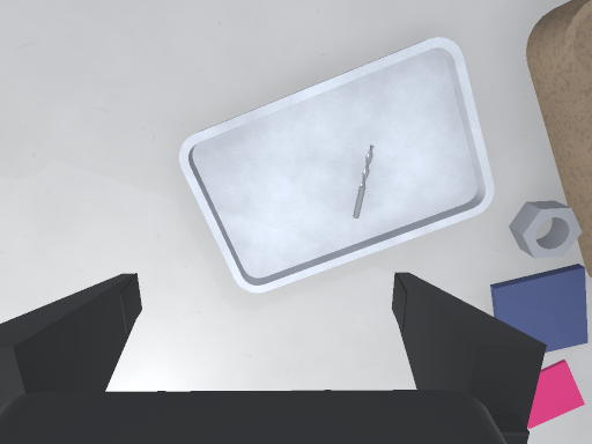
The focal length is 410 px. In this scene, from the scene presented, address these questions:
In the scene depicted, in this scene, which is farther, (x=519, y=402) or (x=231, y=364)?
(x=231, y=364)

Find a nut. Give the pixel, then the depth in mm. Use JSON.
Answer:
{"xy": [556, 234], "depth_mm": 318}

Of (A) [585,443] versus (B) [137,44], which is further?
(A) [585,443]

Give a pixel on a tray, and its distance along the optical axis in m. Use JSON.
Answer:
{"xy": [316, 163], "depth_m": 0.302}

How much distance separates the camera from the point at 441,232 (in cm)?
32.5

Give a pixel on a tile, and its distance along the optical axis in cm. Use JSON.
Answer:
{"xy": [546, 305], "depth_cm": 33.9}

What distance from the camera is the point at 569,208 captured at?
0.984ft

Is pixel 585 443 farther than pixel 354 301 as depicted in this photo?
Yes

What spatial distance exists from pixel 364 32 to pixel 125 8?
0.159 metres

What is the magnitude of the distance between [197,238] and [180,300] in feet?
0.183

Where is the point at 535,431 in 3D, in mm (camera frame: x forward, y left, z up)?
(389, -226, -198)

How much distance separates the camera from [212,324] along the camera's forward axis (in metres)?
0.345

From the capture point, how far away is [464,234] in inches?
12.83

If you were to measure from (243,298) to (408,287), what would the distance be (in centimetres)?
21.9

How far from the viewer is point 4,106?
0.287 meters

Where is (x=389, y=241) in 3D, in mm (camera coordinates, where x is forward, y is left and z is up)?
(308, -69, -14)

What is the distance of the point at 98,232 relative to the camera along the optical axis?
317 millimetres

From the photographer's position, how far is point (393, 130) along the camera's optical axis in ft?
0.972

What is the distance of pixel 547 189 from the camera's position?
1.038ft

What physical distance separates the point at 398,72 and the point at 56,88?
0.236 metres
